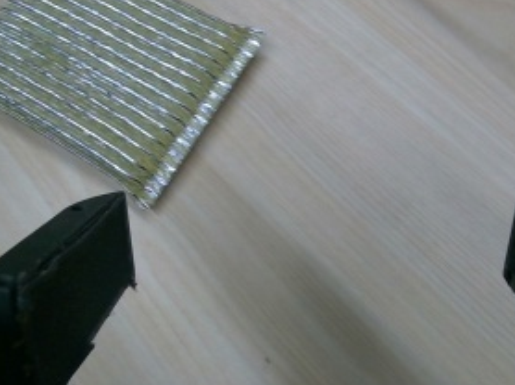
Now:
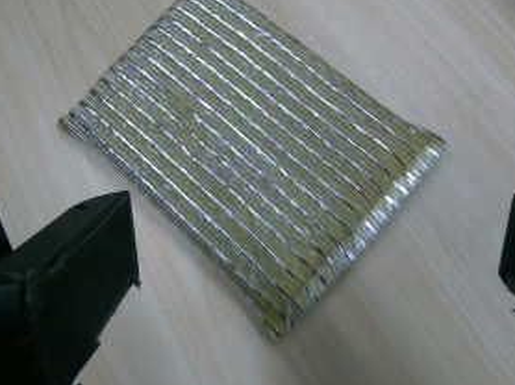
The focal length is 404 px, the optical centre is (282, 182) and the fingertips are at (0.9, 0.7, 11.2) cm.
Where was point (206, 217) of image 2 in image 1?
[72, 122]
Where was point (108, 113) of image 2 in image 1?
out of view
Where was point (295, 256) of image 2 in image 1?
[148, 138]
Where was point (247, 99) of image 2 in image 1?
[96, 28]
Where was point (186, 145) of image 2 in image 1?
[50, 72]
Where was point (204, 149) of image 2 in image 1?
[65, 72]
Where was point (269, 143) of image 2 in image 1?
[117, 58]
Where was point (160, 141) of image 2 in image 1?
[27, 73]
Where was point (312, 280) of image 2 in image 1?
[167, 156]
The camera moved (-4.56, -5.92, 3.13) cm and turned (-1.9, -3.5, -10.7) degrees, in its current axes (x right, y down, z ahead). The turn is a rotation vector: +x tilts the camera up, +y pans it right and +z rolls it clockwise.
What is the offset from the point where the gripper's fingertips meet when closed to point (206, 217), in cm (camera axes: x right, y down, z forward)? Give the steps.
Same point in image 1: (72, 122)
Lens distortion: small
Corrected for the turn = (72, 122) rotated by (1.9, 3.5, 10.7) degrees = (116, 75)
Disparity in y = 75 - 217 = -142 px
Pixels from centre = 75 - 182 = -107 px
Depth = (focal length * move down - pixels from centre * move ahead) / disparity = (404 * (-5.92) - (-107) * 3.13) / (-142) = (-2391.68 - (-334.91)) / (-142) = -2056.77 / (-142) = 14.5 cm
Right of the camera = (x - centre x) * depth / focal length = (206 - 282) * 14.5 / 404 = -2.7 cm
Down from the camera = (y - centre y) * depth / focal length = (217 - 182) * 14.5 / 404 = 1.3 cm
From the fingertips = (right, down, depth) - fingertips = (-2.7, 1.3, 14.5) - (0.9, 0.7, 11.2) = (-3.6, 0.6, 3.3) cm
Between the fingers? no
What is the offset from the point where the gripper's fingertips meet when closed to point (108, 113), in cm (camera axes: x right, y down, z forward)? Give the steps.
Same point in image 1: out of view, so can't triangulate
Estimated depth ~ 16.3 cm
Right of the camera = (x - centre x) * depth / focal length = (108 - 282) * 16.3 / 404 = -7.0 cm
Down from the camera = (y - centre y) * depth / focal length = (113 - 182) * 16.3 / 404 = -2.8 cm
From the fingertips = (right, down, depth) - fingertips = (-7.0, -2.8, 16.3) - (0.9, 0.7, 11.2) = (-7.9, -3.5, 5.1) cm
Between the fingers? no
